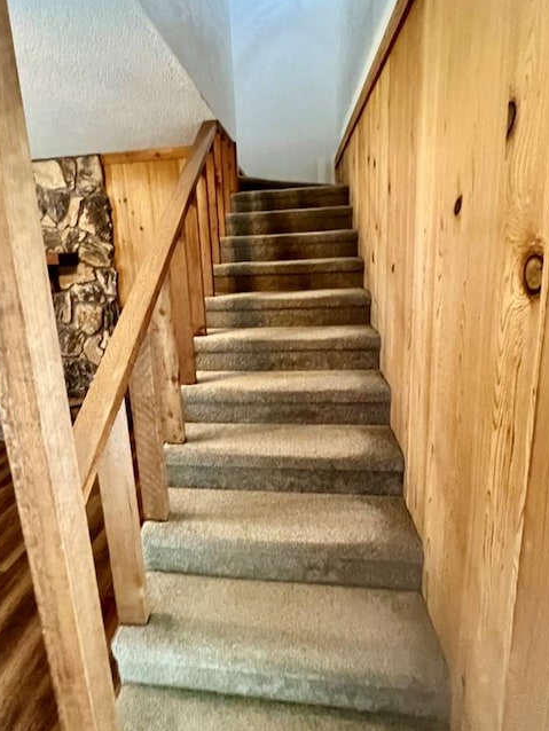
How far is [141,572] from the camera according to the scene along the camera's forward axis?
125 centimetres

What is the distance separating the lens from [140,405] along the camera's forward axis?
1.32 m

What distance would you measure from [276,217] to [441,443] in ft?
6.83

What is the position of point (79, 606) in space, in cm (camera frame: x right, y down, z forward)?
(-40, 49, 90)

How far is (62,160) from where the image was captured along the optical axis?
10.7 ft

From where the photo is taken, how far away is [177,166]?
3.19 meters

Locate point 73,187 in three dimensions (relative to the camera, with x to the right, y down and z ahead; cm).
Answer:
(-163, -145, 333)

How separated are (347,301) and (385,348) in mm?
461

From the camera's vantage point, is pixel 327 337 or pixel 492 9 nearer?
pixel 492 9

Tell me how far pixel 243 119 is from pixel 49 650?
455 cm

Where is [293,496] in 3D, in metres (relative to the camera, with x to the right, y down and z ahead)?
(0.06, 0.46, 1.61)

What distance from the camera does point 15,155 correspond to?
2.19 feet

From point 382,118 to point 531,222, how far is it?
1.23m

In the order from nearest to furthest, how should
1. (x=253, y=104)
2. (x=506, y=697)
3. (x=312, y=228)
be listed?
(x=506, y=697), (x=312, y=228), (x=253, y=104)

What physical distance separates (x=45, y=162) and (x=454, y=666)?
12.9 feet

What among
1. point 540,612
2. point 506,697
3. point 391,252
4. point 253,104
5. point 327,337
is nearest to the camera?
point 540,612

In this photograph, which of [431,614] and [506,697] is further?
[431,614]

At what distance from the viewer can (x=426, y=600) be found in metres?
1.31

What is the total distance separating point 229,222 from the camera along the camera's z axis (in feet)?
9.23

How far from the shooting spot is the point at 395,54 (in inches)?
53.2

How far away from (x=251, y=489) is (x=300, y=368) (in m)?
0.61

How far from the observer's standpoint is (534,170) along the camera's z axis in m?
0.64

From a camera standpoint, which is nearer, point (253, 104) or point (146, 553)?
point (146, 553)
